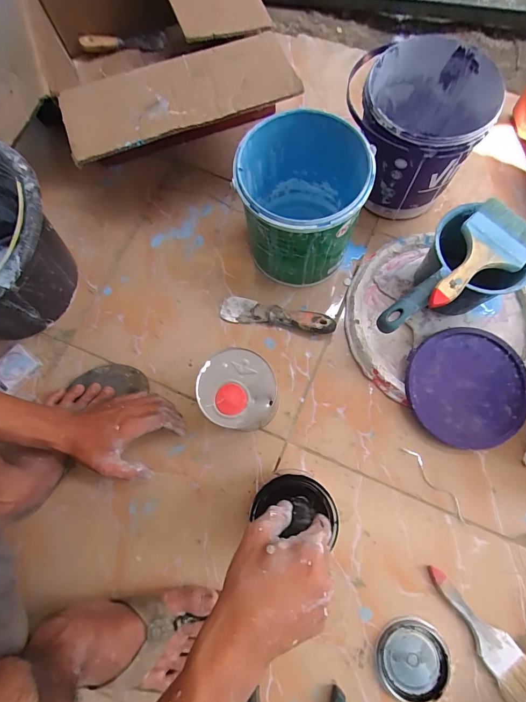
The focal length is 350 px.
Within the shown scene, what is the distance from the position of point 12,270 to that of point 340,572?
1.959 ft

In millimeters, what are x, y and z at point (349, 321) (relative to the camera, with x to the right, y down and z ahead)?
(146, -50, 587)

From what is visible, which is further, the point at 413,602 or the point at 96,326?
the point at 96,326

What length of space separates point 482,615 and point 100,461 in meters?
0.564

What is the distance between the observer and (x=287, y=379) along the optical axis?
1.911 feet

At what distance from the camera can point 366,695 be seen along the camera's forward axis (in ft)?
1.541

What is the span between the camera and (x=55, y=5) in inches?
29.26

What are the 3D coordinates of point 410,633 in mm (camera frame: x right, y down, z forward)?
(203, 386, 479)

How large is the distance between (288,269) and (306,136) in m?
0.194

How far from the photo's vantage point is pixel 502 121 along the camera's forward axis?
2.160ft

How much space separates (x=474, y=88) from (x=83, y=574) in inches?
36.32

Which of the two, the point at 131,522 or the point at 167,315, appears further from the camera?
the point at 167,315

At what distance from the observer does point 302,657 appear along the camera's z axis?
18.77 inches

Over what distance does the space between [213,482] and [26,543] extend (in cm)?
28.4

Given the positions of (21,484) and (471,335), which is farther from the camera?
(471,335)

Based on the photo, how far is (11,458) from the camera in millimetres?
490

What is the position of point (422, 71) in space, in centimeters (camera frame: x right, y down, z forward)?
(24.3, -42.6, 52.9)

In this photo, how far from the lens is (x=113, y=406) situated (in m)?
0.516

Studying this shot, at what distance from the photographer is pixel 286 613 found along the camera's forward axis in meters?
0.289

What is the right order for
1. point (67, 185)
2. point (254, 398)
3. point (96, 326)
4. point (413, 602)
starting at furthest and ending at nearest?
point (67, 185)
point (96, 326)
point (413, 602)
point (254, 398)

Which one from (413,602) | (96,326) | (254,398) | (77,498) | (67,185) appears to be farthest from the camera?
(67,185)

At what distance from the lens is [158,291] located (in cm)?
64.1

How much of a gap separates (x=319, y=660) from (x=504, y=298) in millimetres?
616
